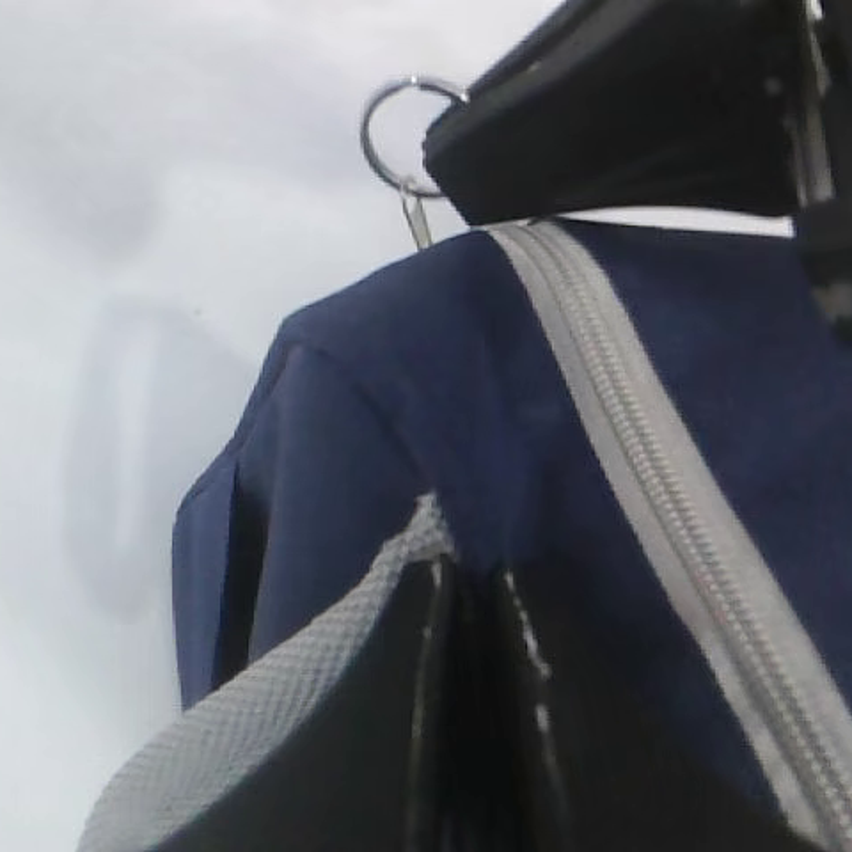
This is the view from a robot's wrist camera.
Estimate how far the navy cloth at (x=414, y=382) sits to the left or right of the gripper tips. No need to be exact.
9 millimeters left
Estimate how far the zipper sits to the left or right of the gripper tips. No need to be exact.
14 millimeters right
Compute the depth of the navy cloth in camera coordinates. No need to be exact.
126 millimeters
What is the depth gap between the gripper fingertips and the zipper, along the approach direction only? No need to be exact.
23 millimeters
